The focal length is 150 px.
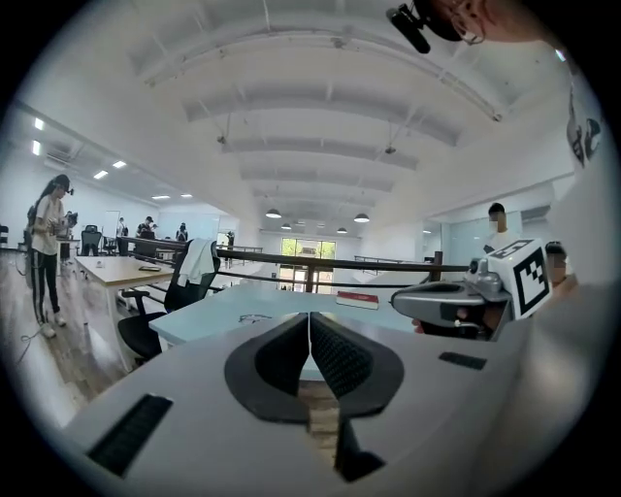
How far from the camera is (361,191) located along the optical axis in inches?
211.67

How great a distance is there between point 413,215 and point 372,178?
1951 mm

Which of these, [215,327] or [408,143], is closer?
[215,327]

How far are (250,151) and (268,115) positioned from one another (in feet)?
5.108

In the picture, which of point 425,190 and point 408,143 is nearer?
point 408,143

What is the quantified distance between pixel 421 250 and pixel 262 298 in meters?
5.063

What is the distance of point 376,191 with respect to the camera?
5.214 meters

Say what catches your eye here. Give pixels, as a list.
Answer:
- glasses (255, 317)

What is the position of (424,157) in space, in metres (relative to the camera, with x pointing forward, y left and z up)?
(3.209, -3.342, 2.509)

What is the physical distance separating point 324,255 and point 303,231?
1.374 meters

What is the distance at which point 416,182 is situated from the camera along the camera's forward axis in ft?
13.525

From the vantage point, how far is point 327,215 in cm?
626.0

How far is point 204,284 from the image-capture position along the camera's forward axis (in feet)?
3.291

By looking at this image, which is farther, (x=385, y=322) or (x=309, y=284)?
(x=309, y=284)

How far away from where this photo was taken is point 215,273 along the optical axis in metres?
1.056

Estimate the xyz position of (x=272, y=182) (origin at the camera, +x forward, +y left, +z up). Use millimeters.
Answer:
(5259, 1415, 2385)

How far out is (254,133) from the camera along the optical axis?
308.7 centimetres

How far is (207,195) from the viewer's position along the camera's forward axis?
357.5cm
